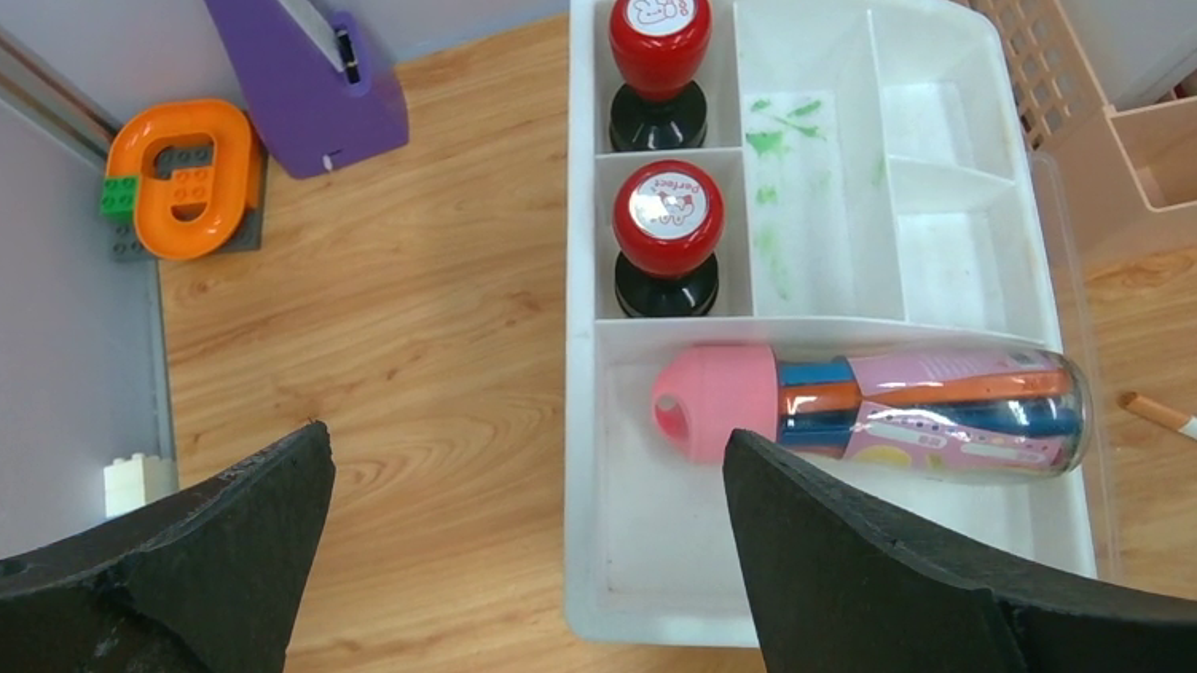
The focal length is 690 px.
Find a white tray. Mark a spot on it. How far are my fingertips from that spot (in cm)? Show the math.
Where the fingertips would meet: at (527, 441), depth ≈ 14.9 cm
White tray: at (880, 249), depth ≈ 26.1 cm
Forward = object depth - fingertip depth = 26.1 - 14.9 = 11.2 cm
Right of the fingertips ≈ 13.3 cm
Down from the fingertips ≈ -6.0 cm
Straight-line distance = sqrt(forward^2 + right^2 + down^2) = sqrt(11.2^2 + 13.3^2 + (-6.0)^2) = 18.4 cm
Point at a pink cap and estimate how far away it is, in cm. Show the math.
Pixel: (716, 389)
Edge pixels: (652, 406), (776, 401)
Size in pixels = sqrt((776 - 652)^2 + (406 - 401)^2) = 124 px
True size ≈ 4.4 cm
Depth = focal length * true size / size in pixels = 690 * 4.4 / 124 = 24.5 cm
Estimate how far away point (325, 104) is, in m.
0.503
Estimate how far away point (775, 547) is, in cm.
11.9
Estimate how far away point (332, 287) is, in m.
0.539
